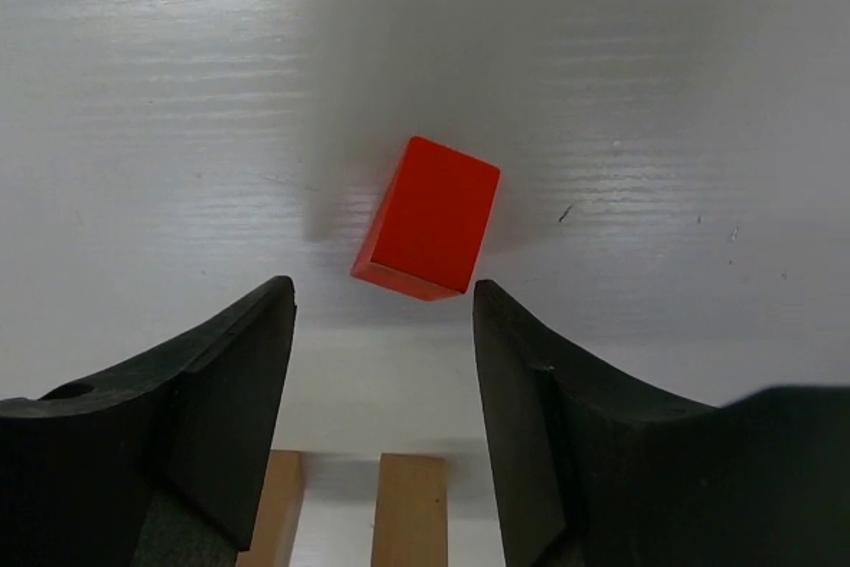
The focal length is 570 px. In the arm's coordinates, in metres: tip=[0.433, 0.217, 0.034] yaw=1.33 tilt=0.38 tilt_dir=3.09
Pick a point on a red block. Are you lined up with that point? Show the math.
Red block: pixel (421, 250)
Where the gripper would land: (382, 284)
Gap right in the image ~ 0.010 m
Gap up in the image ~ 0.016 m
Image right, in the arm's axes = (cos(yaw), sin(yaw)) = (cos(1.33), sin(1.33)) = (0.238, 0.971)
Image up, in the arm's axes = (-sin(yaw), cos(yaw)) = (-0.971, 0.238)
Move = gap right * image right + gap up * image up = 0.010 * (0.238, 0.971) + 0.016 * (-0.971, 0.238) = (-0.013, 0.014) m
Target = tip + move = (0.433, 0.217) + (-0.013, 0.014) = (0.420, 0.231) m
Distance to move = sqrt((-0.013)**2 + 0.014**2) = 0.019 m
Lined up (within 0.02 m)? 0.019 < 0.02, so yes
